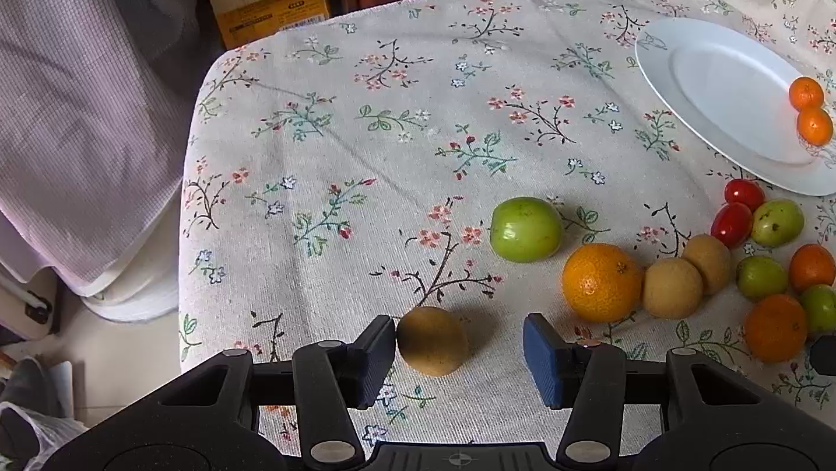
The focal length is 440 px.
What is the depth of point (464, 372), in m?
0.167
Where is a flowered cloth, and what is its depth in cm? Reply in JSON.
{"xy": [344, 121], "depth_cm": 25.3}
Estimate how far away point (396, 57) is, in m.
0.293
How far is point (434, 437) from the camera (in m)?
0.150
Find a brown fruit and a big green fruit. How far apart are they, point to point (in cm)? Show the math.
Brown fruit: pixel (433, 341), depth ≈ 15.3 cm
Big green fruit: pixel (526, 229), depth ≈ 18.2 cm
Gap across the image ≈ 5.5 cm
Depth gap = 18.2 - 15.3 = 2.9 cm
Distance = sqrt(gap across the image^2 + depth gap^2) = sqrt(5.5^2 + 2.9^2) = 6.2 cm
